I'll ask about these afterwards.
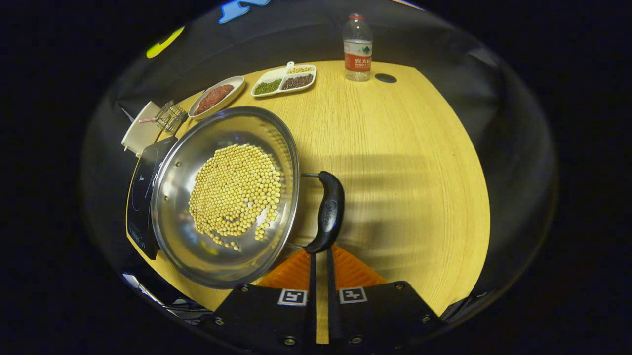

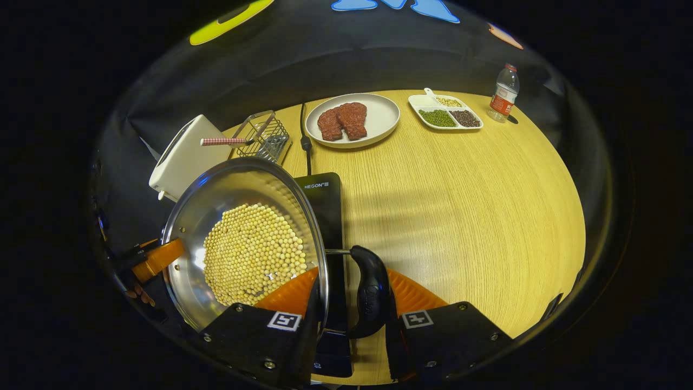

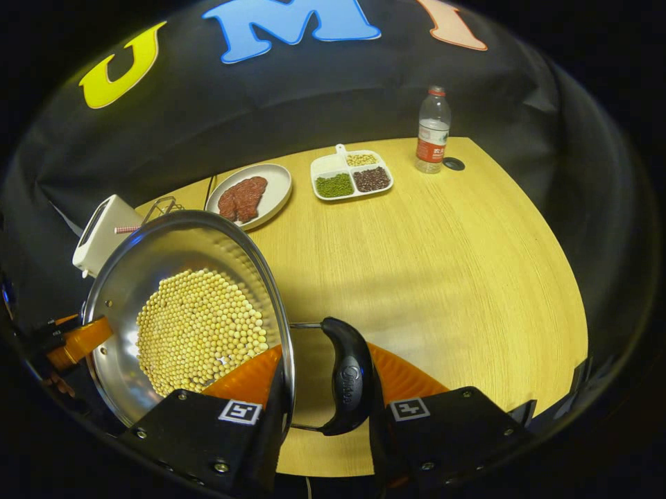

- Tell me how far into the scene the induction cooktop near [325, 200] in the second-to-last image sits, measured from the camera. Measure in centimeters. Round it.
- roughly 21 cm
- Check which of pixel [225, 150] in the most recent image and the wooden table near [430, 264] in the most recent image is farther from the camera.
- pixel [225, 150] in the most recent image
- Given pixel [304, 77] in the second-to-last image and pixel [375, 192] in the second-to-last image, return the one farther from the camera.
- pixel [304, 77] in the second-to-last image
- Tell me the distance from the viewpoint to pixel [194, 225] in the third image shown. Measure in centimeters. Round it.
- roughly 17 cm
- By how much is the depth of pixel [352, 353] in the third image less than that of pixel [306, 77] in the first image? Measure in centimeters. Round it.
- 20 cm
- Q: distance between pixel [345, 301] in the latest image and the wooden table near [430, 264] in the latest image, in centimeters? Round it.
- roughly 15 cm
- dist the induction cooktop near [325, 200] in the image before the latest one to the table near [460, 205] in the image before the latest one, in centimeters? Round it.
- roughly 20 cm
